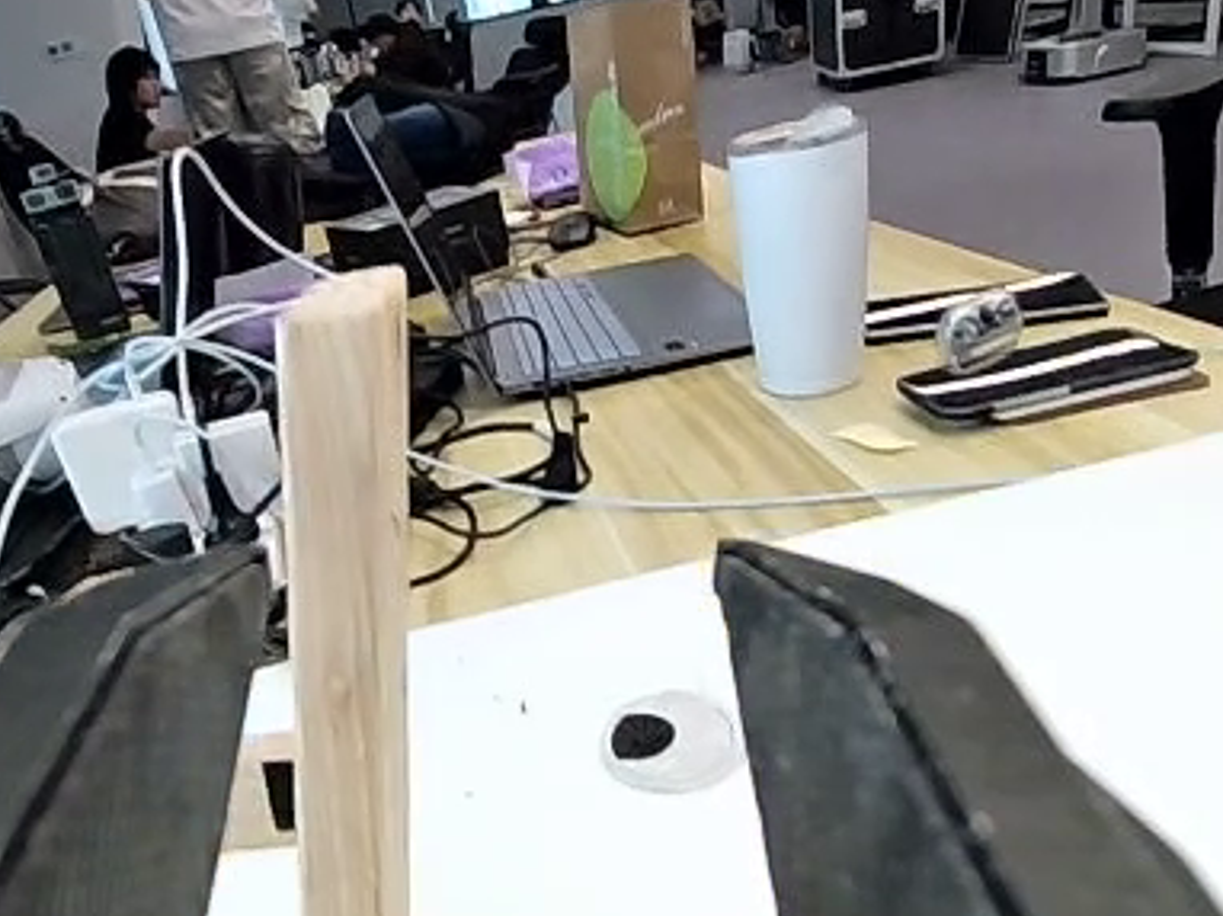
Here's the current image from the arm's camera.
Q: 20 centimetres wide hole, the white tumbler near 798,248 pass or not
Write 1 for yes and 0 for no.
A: 1
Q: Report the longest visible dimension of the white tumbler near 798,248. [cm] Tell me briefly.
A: Approximately 18.0 centimetres.
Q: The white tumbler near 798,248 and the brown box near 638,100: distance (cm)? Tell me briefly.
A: Just about 67.1 centimetres.
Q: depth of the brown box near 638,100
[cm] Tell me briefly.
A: Close to 120.1 centimetres.
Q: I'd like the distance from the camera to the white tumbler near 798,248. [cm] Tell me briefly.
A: Close to 62.2 centimetres.
